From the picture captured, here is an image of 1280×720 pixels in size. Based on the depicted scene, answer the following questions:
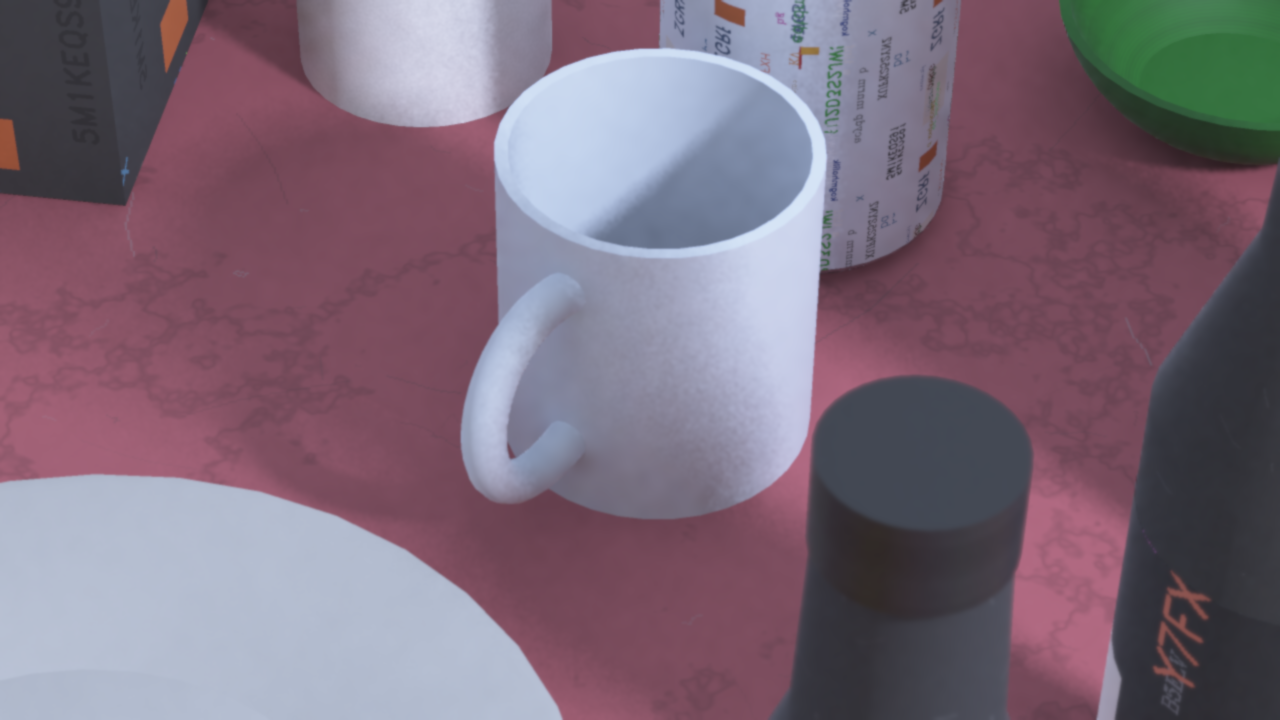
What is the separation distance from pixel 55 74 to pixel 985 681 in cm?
41.7

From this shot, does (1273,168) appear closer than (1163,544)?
No

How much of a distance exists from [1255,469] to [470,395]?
20.0cm

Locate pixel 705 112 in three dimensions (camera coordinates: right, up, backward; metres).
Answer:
(0.015, 0.058, -0.752)

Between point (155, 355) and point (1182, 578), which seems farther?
point (155, 355)

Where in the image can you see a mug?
(642,330)

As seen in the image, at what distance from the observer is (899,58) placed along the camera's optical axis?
0.765 m

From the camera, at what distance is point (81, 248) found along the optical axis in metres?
0.814

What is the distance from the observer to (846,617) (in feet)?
1.440

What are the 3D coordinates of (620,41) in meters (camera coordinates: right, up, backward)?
(-0.005, 0.088, -0.880)

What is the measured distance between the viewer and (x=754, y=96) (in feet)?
2.430

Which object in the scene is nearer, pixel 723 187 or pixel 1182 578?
pixel 1182 578

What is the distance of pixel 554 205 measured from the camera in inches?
29.93

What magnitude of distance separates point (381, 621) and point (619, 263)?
0.310 feet

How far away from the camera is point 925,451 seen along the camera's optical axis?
0.432 m

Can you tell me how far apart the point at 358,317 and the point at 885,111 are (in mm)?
140

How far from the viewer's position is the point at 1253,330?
546 mm

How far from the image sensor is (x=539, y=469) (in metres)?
0.722
